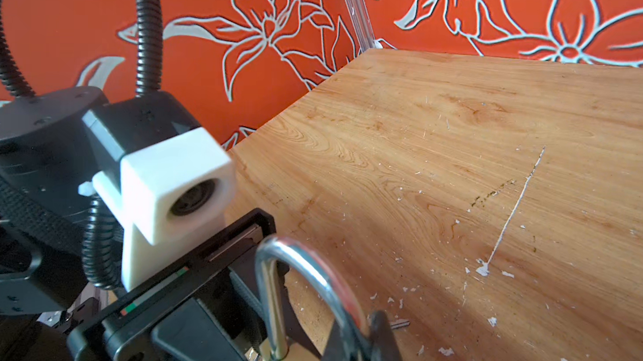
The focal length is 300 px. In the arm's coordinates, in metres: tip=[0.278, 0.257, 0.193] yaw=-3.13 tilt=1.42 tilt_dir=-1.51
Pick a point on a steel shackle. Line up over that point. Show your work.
Steel shackle: pixel (310, 265)
Going straight down, the gripper lands at: (357, 327)
Error right in the image ≈ -0.001 m
Error up in the image ≈ 0.001 m
Image right, in the arm's axes = (cos(yaw), sin(yaw)) = (cos(-3.13), sin(-3.13)) = (-1.000, -0.012)
Image up, in the arm's axes = (-sin(yaw), cos(yaw)) = (0.012, -1.000)
Move = error right × image right + error up × image up = -0.001 × (-1.000, -0.012) + 0.001 × (0.012, -1.000) = (0.001, -0.001) m
Goal = tip + move = (0.278, 0.257) + (0.001, -0.001) = (0.279, 0.256) m
Distance to move = √(0.001² + (-0.001)²) = 0.001 m
Already lined up (within 0.02 m)? 0.001 < 0.02, so yes
